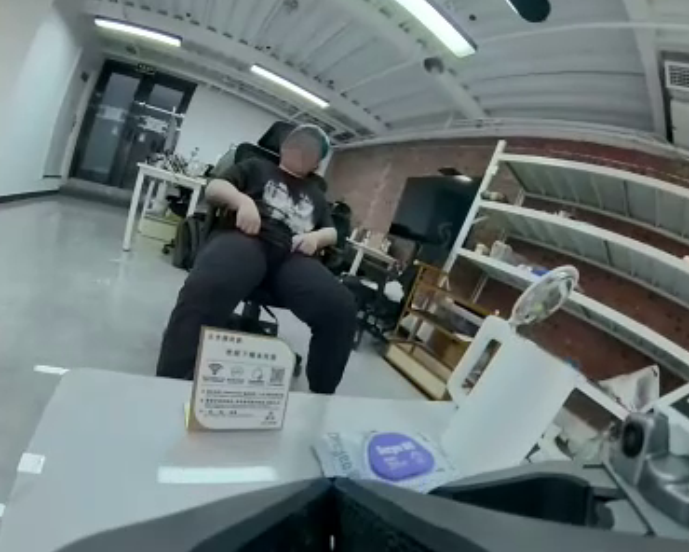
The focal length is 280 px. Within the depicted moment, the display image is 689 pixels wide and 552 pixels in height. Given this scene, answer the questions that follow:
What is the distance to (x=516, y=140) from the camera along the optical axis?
274.5 cm

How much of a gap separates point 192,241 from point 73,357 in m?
1.611

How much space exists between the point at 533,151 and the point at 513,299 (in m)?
1.537

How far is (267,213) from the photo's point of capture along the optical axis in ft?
3.717

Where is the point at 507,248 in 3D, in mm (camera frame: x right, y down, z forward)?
(1174, -234, 1945)

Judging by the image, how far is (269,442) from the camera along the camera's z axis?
0.285m

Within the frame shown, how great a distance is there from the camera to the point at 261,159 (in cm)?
131.0

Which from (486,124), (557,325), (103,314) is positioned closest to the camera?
(103,314)

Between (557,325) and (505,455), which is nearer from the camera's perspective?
(505,455)

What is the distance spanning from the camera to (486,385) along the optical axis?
0.404 meters

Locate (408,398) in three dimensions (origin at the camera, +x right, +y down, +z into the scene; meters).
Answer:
(0.406, 0.737, 1.601)

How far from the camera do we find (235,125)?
182.17 inches

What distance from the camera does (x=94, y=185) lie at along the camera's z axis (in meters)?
4.061

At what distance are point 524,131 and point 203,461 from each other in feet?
11.578

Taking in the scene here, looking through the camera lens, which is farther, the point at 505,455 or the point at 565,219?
the point at 565,219

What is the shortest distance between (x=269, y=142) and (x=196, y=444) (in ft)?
5.020

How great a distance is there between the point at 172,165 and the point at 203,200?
1.496 ft

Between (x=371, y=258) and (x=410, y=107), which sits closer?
(x=371, y=258)

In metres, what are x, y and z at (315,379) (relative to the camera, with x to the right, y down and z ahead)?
(-0.101, 0.358, 0.929)

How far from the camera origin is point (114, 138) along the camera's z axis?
3.971 metres

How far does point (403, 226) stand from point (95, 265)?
2837 mm

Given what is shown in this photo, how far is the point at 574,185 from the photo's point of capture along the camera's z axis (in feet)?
6.046

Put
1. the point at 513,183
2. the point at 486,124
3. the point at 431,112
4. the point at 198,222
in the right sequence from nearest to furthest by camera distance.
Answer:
1. the point at 198,222
2. the point at 513,183
3. the point at 486,124
4. the point at 431,112
